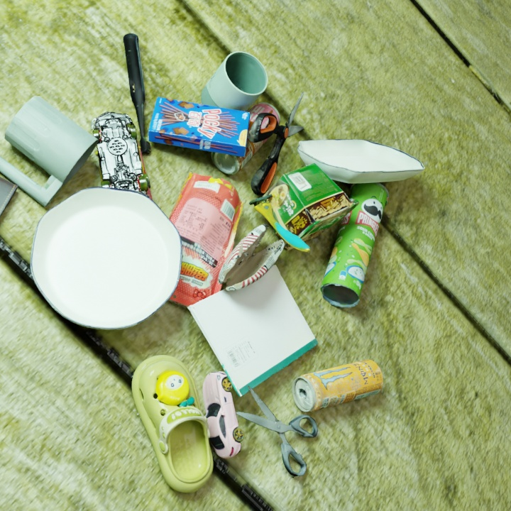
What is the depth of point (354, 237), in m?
1.114
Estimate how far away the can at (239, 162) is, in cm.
111.9
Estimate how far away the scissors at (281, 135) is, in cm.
113.0
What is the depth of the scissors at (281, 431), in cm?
96.1
